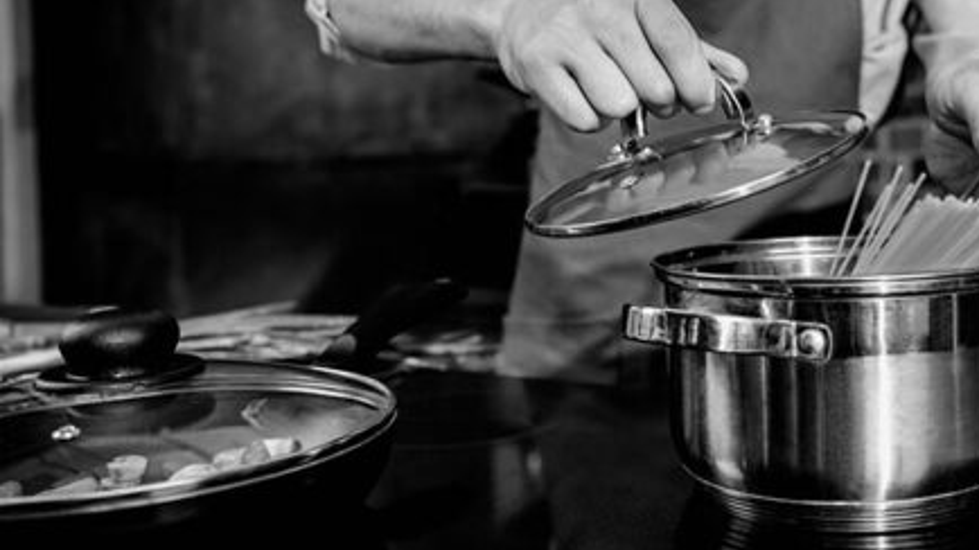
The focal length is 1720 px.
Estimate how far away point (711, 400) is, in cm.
90.7
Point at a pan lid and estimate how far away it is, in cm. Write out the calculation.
Location: (693, 165)
Opposite edges: (526, 219), (865, 120)
Apparent size = sqrt((865 - 526)^2 + (219 - 120)^2) = 353 px
True size: about 20.1 cm
Depth = focal length * true size / apparent size = 1720 * 20.1 / 353 = 97.9 cm
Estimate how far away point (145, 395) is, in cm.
96.9
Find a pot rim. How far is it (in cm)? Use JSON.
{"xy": [817, 287], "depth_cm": 86.1}
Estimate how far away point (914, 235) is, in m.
1.004
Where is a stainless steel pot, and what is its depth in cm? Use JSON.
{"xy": [838, 384], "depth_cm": 87.0}
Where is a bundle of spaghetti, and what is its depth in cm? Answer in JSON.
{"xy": [975, 213], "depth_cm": 98.1}
